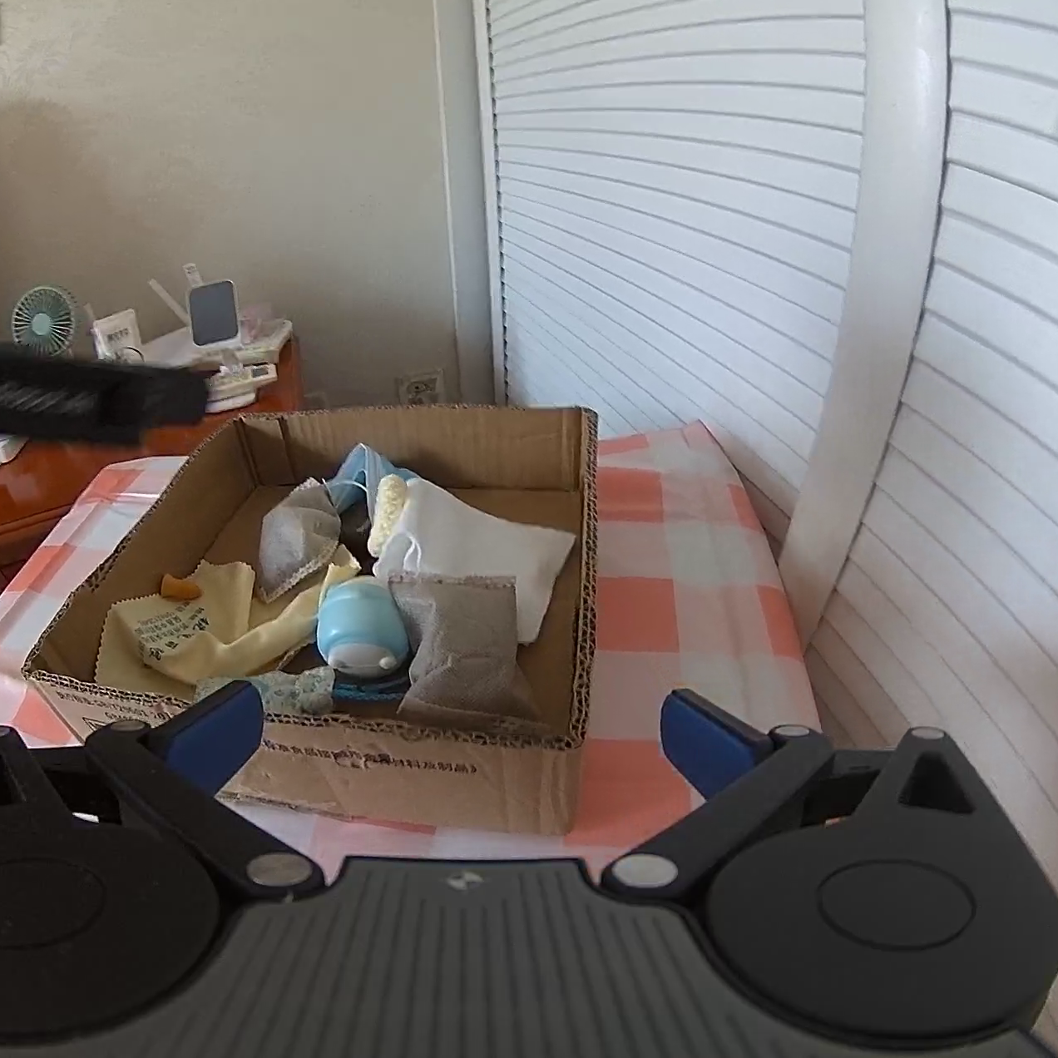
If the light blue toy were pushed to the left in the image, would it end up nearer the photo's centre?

No.

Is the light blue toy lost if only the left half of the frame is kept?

No.

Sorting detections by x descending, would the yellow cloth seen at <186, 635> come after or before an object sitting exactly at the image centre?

After.

